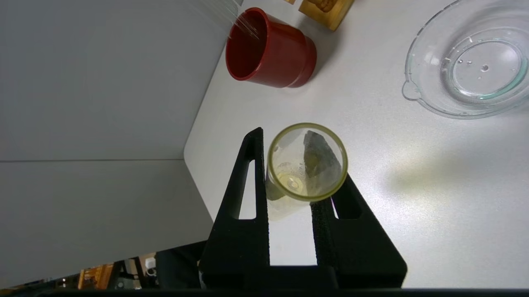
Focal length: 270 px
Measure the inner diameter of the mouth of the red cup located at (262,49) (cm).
7.7
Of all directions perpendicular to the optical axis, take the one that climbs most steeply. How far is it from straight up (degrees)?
41
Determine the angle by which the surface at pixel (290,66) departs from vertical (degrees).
5
